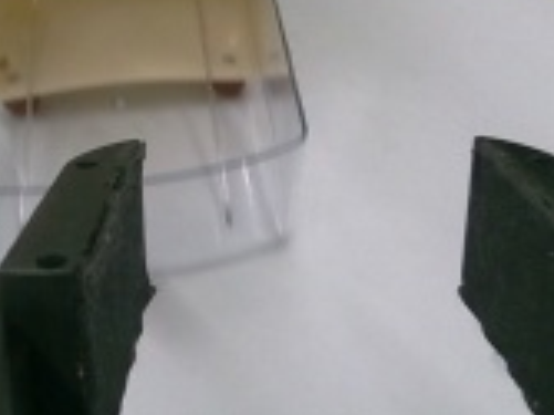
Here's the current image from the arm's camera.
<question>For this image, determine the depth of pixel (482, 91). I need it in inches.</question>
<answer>13.2 in.</answer>
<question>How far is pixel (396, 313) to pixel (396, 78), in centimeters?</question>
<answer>14.0 cm.</answer>
